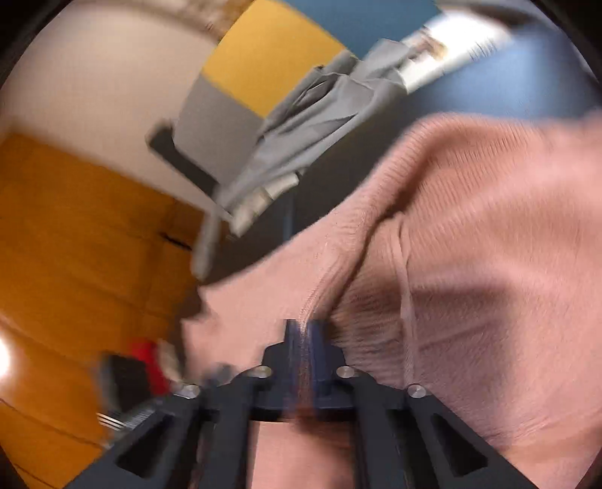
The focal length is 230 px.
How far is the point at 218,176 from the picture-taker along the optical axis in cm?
92.0

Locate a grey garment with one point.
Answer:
(301, 128)

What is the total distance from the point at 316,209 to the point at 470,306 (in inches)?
7.65

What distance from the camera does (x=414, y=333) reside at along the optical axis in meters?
0.110

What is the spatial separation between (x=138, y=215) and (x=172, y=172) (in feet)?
1.069

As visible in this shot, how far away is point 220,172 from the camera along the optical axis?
89.9 centimetres

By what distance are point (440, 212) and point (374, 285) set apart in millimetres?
59

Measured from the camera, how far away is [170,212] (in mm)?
1250

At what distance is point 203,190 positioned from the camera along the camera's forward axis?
3.495ft

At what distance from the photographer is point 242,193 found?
2.421 feet

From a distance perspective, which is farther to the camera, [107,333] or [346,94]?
[107,333]

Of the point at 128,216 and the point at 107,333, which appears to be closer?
the point at 107,333

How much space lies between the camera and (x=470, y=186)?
0.340 ft

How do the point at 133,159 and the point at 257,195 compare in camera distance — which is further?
the point at 133,159

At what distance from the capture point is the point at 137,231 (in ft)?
3.446

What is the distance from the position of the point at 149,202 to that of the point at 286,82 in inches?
42.51

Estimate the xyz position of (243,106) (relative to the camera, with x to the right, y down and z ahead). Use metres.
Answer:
(-0.193, -0.543, 0.648)

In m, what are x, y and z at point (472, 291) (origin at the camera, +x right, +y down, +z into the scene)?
(0.082, 0.013, 0.088)
